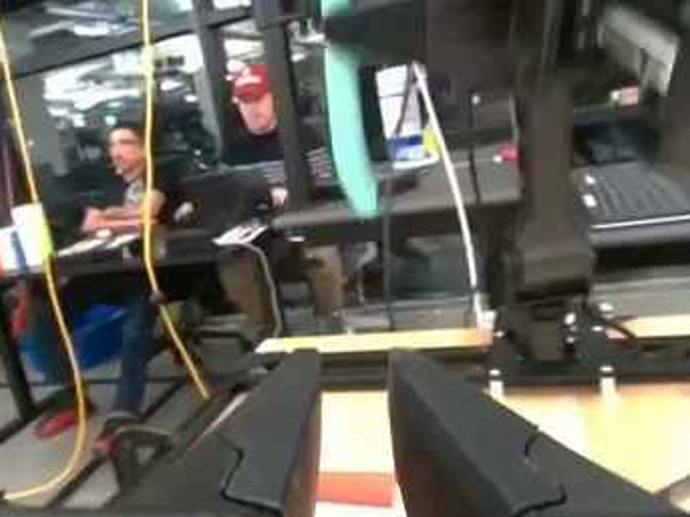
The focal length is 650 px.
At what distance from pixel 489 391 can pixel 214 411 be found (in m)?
0.305

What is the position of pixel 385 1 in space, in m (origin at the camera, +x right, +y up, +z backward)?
(0.013, 0.090, -0.231)

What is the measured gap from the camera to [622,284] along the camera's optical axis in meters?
0.959

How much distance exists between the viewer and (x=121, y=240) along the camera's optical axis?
2.241m

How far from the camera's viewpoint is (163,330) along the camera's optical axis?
265.4cm

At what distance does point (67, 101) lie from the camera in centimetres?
365.8

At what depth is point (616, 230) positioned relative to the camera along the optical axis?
0.970 meters

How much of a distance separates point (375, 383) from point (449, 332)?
0.470 feet

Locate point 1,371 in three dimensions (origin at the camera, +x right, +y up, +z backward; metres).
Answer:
(-1.915, -0.627, -3.440)

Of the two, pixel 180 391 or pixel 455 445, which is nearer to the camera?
pixel 455 445

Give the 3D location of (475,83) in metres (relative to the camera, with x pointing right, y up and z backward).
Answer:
(0.048, 0.066, -0.250)

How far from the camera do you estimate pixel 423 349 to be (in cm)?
80.1

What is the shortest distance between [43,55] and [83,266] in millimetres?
2050

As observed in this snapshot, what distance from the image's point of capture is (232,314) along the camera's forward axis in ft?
11.254

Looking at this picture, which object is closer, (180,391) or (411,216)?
(411,216)

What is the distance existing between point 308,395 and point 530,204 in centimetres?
58.6

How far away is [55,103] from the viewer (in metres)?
3.661

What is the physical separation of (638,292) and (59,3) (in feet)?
11.888

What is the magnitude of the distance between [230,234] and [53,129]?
215.7 cm

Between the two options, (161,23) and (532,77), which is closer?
(532,77)

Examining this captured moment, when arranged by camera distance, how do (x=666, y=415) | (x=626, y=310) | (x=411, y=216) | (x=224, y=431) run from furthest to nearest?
(x=411, y=216) > (x=626, y=310) > (x=666, y=415) > (x=224, y=431)

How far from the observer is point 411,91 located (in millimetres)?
1328

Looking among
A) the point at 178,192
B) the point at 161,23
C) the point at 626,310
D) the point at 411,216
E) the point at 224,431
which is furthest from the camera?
the point at 161,23
